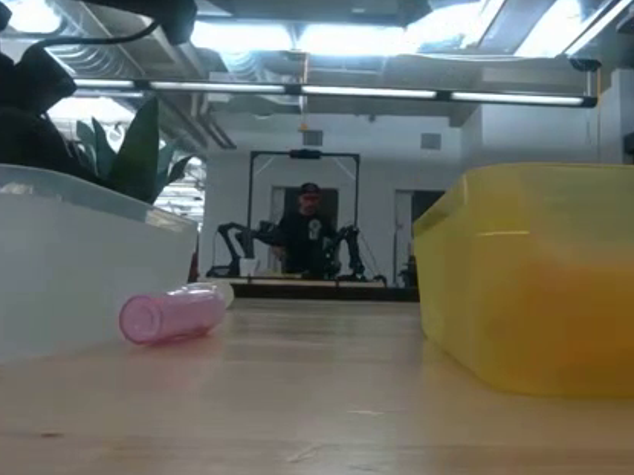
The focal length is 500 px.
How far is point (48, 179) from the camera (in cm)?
39.1
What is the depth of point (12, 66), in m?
0.391
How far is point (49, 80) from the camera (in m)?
0.401
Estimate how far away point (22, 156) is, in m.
0.366
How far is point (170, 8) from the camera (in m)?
0.370
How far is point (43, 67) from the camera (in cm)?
39.9
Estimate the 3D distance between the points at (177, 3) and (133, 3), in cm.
5.7
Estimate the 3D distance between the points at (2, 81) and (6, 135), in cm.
8.9
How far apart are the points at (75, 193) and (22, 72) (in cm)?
10.3
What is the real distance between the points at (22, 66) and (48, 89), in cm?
2.4
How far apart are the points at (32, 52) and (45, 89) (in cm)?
2.9
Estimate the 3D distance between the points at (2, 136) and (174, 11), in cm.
14.9
